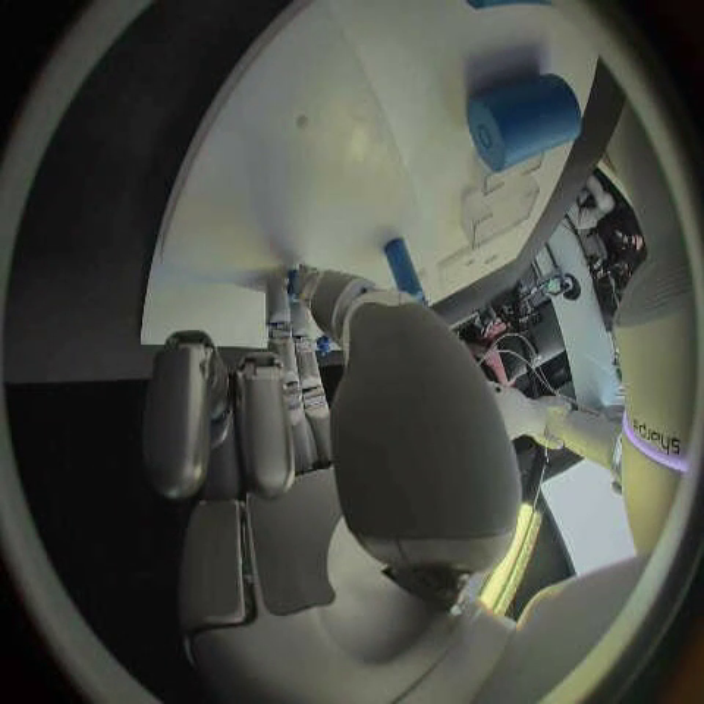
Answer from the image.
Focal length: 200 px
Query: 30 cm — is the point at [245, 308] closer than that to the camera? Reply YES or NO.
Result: YES
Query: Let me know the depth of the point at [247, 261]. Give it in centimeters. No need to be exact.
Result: 10 cm
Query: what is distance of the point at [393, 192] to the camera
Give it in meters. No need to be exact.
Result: 0.10 m
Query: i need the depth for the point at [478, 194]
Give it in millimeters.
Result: 108 mm
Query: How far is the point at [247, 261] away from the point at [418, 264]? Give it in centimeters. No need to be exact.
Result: 16 cm
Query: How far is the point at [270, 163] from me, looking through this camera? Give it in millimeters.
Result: 63 mm
